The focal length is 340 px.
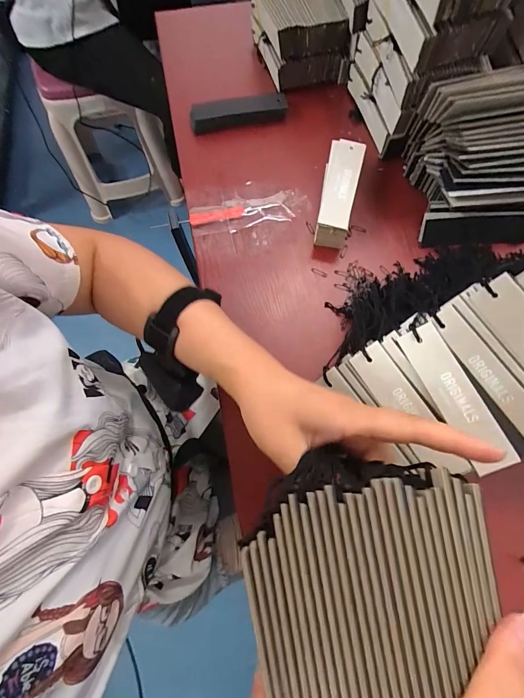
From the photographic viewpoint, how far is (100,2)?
0.84 m

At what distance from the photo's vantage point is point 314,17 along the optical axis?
1.561 feet

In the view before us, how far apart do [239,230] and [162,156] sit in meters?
0.93

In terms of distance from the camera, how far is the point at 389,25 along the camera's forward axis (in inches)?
14.70

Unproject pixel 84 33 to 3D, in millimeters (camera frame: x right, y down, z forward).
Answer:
(-426, -759, 826)

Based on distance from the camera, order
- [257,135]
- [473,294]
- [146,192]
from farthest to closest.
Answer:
[146,192], [257,135], [473,294]

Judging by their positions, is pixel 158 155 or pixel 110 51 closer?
pixel 110 51

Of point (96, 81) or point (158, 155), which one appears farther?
point (158, 155)

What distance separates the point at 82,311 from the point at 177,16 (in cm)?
52.2

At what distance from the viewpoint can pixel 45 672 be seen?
0.19 m

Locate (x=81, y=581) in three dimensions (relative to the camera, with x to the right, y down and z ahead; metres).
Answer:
(-0.118, 0.152, 0.225)

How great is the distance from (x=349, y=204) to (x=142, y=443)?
0.34 m

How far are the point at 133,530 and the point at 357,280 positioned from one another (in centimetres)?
33.2

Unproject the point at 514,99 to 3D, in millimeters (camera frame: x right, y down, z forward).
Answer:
(249, -246, 339)

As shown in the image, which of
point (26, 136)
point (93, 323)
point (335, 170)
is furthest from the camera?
point (26, 136)

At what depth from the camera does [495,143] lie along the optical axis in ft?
1.13

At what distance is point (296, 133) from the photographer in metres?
0.48

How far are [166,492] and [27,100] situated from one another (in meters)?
1.30

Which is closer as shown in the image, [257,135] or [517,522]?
[517,522]

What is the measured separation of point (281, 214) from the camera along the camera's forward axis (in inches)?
16.42

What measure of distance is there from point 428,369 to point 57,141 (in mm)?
1336

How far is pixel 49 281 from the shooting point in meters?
0.27

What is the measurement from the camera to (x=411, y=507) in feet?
0.53
